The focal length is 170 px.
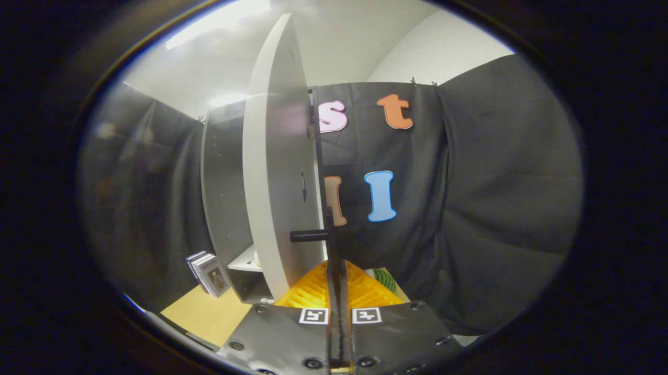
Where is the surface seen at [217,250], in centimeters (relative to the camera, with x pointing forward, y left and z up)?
(42.4, 39.2, -21.0)

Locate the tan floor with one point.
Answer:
[209, 312]

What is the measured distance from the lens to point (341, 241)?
989 mm

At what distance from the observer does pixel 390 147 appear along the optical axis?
91.1 centimetres

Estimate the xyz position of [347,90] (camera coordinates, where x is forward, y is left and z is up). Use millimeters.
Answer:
(914, -54, 766)

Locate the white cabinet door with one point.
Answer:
[276,183]

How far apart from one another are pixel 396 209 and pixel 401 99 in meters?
0.80

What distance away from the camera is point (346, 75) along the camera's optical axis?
2.29 meters

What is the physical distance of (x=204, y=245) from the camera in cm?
84.6

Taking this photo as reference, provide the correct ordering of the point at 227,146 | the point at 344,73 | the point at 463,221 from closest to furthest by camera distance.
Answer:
1. the point at 227,146
2. the point at 463,221
3. the point at 344,73

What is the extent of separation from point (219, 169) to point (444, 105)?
51.51 inches

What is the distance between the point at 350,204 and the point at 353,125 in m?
0.52

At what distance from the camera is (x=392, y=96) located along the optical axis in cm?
88.4

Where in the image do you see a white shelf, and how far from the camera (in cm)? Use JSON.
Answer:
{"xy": [243, 264], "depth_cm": 48.1}

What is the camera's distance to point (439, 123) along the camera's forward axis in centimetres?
85.1

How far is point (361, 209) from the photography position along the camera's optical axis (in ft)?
3.14

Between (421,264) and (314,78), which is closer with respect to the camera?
(421,264)

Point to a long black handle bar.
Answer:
[308,236]

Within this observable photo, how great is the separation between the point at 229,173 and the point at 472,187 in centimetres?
115.3

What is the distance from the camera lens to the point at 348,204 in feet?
3.15

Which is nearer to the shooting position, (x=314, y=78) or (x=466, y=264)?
(x=466, y=264)
